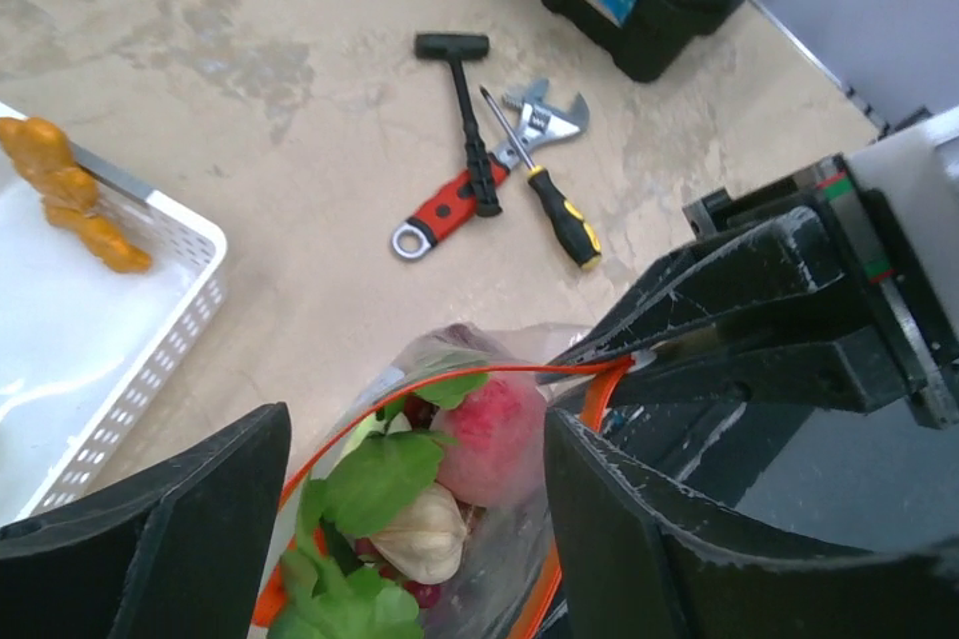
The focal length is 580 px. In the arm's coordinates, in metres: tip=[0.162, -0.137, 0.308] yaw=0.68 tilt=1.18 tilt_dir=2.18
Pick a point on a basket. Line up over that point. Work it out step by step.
Basket: pixel (34, 340)
Where the gripper would land: (382, 459)
Gap right in the image: about -0.243 m
Gap up in the image: about 0.097 m
Image right, in the arm's axes = (cos(yaw), sin(yaw)) = (cos(0.68), sin(0.68)) = (0.778, 0.629)
Image up, in the arm's axes = (-sin(yaw), cos(yaw)) = (-0.629, 0.778)
Move = gap right * image right + gap up * image up = -0.243 * (0.778, 0.629) + 0.097 * (-0.629, 0.778) = (-0.250, -0.077) m
Target = tip + move = (0.162, -0.137) + (-0.250, -0.077) = (-0.088, -0.214) m
Length of the move = sqrt((-0.250)^2 + (-0.077)^2) = 0.262 m
Lined up before moving (within 0.02 m)? 0.262 >= 0.02, so no
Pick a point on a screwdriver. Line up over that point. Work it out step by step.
Screwdriver: pixel (575, 234)
Where the gripper would land: (382, 459)
Gap right in the image: about 0.175 m
Gap up in the image: about 0.213 m
Image right, in the arm's axes = (cos(yaw), sin(yaw)) = (cos(0.68), sin(0.68)) = (0.778, 0.629)
Image up, in the arm's axes = (-sin(yaw), cos(yaw)) = (-0.629, 0.778)
Move = gap right * image right + gap up * image up = 0.175 * (0.778, 0.629) + 0.213 * (-0.629, 0.778) = (0.002, 0.276) m
Target = tip + move = (0.162, -0.137) + (0.002, 0.276) = (0.164, 0.139) m
Length of the move = sqrt(0.002^2 + 0.276^2) = 0.276 m
Lined up before moving (within 0.02 m)? 0.276 >= 0.02, so no
